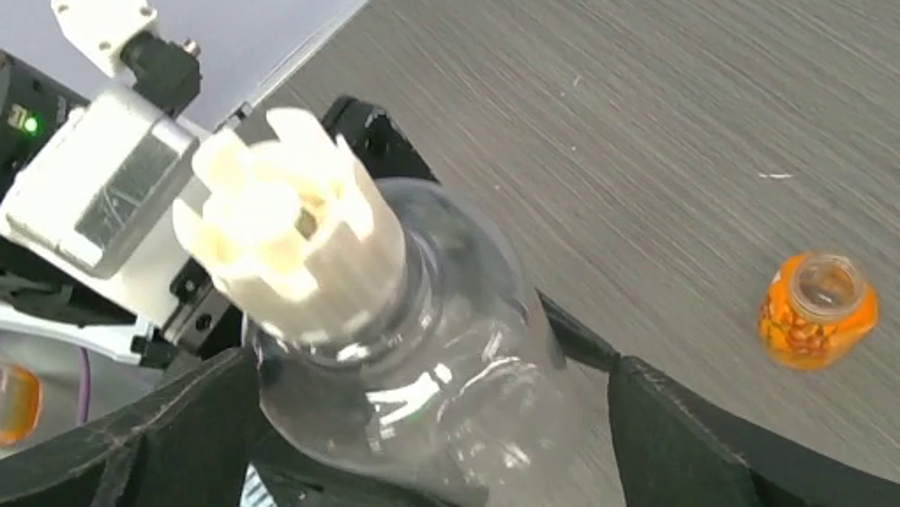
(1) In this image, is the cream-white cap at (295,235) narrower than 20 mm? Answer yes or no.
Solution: no
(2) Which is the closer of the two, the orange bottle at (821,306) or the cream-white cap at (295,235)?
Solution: the cream-white cap
